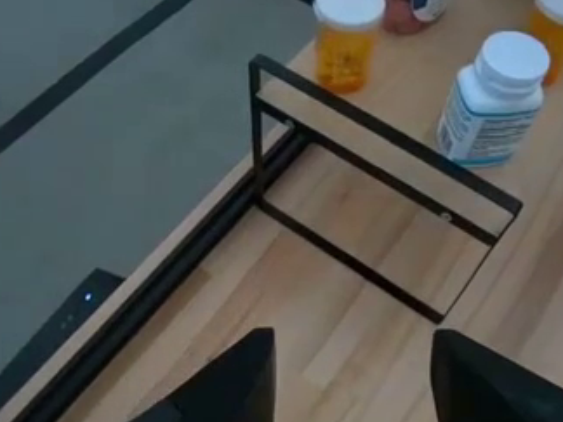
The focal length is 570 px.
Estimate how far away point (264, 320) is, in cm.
48.4
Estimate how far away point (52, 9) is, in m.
1.824
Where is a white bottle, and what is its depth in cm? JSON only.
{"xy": [494, 101], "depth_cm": 33.2}
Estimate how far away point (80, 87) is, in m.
1.683
